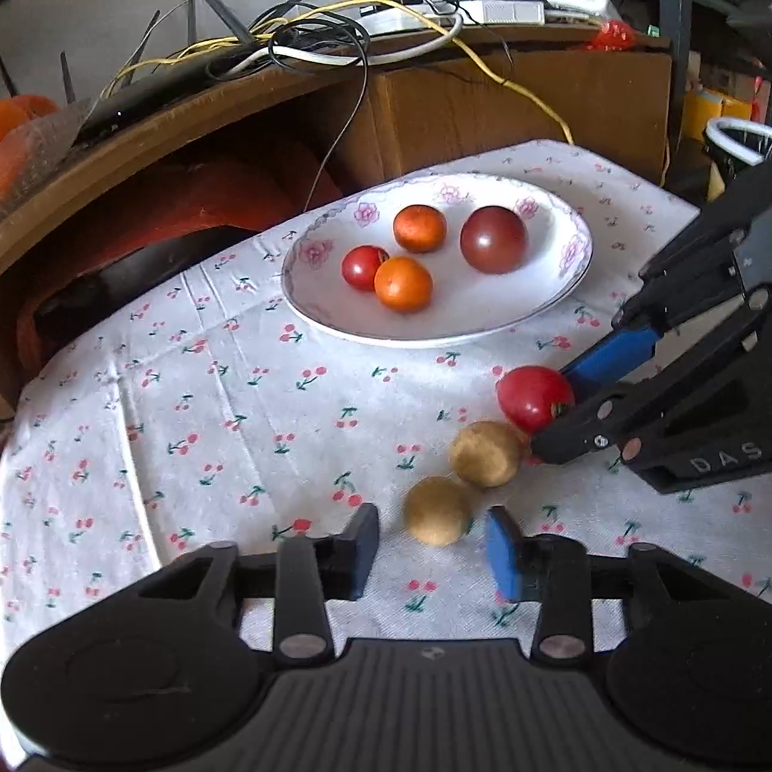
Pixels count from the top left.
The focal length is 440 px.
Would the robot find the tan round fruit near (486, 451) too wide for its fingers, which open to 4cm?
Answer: No.
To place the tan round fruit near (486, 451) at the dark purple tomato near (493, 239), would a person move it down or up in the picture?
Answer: up
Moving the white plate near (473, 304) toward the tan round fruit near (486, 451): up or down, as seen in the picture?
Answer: down
